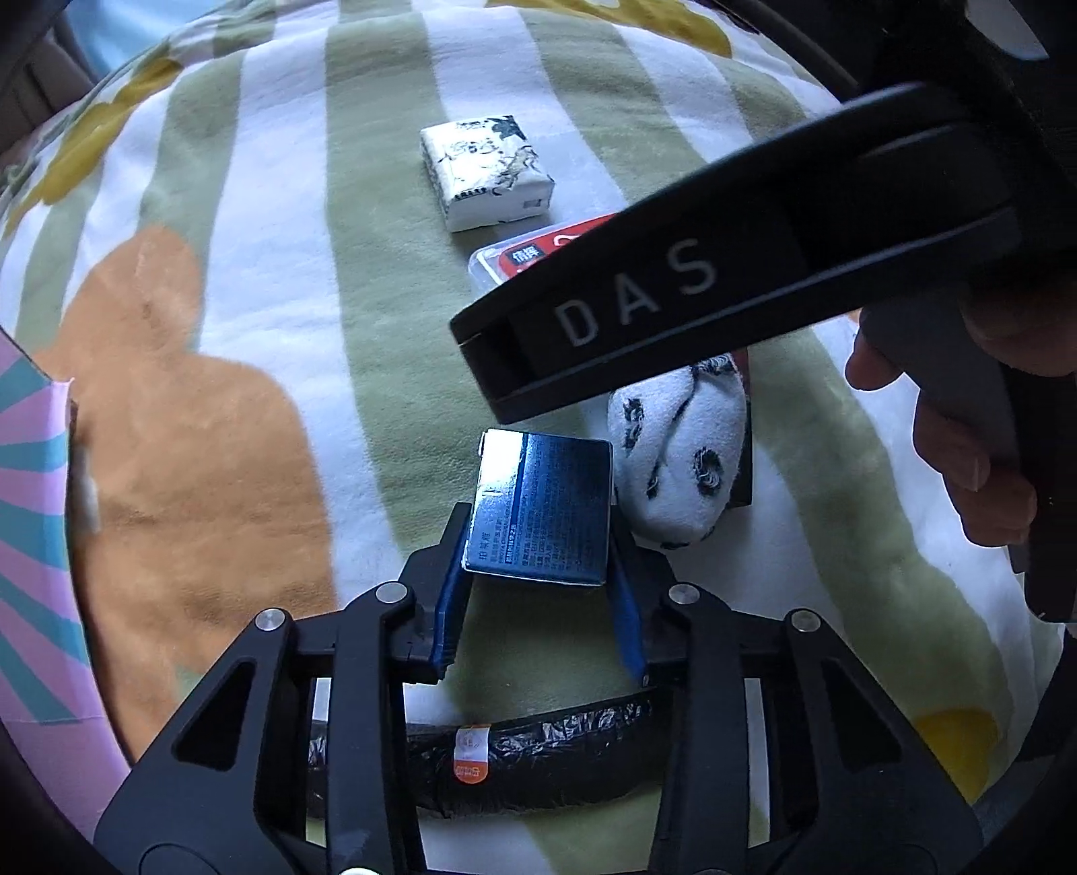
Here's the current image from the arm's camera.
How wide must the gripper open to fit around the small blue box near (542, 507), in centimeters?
About 3.3 cm, judging by the image.

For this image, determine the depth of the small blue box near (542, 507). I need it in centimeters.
I'd say 9.8 cm.

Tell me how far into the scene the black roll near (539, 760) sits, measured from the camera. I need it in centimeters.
Its depth is about 8.1 cm.

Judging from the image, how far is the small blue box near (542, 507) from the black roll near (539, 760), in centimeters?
roughly 7.1 cm

